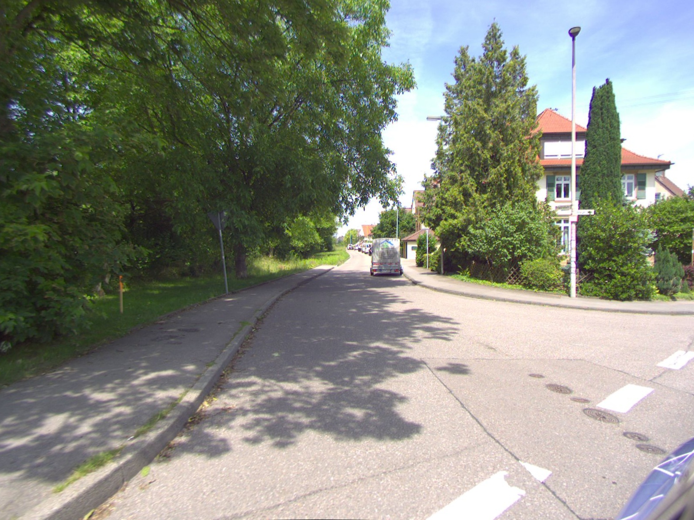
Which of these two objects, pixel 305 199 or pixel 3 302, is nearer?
pixel 3 302

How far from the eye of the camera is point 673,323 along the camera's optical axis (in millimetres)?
10719

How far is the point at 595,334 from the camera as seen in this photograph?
8.84 meters

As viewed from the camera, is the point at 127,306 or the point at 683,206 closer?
the point at 127,306

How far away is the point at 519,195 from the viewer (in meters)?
19.8

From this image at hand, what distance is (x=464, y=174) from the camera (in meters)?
19.7

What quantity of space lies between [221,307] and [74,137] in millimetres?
6137

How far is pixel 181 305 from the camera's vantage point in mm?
10439

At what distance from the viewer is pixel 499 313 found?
11470 mm

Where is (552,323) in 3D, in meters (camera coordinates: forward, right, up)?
(10.33, 4.75, -1.43)

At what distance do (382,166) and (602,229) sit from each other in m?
7.80

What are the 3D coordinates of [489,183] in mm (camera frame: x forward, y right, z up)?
(19973, 6456, 3361)

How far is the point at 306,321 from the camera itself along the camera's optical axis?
9.16 m

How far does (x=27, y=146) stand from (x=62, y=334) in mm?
2616

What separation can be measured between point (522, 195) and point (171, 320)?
55.8ft

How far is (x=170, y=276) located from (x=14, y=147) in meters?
17.1

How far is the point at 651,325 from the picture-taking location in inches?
403

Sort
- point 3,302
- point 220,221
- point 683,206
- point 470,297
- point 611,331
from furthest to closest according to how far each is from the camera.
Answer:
point 683,206 > point 470,297 > point 220,221 > point 611,331 > point 3,302

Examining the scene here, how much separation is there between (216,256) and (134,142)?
25460mm

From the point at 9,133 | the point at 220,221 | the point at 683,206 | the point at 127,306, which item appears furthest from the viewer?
the point at 683,206

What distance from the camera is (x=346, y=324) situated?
29.7 feet

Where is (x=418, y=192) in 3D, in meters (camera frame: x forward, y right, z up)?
(22.53, 3.68, 3.36)

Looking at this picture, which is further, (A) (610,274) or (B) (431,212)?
(B) (431,212)
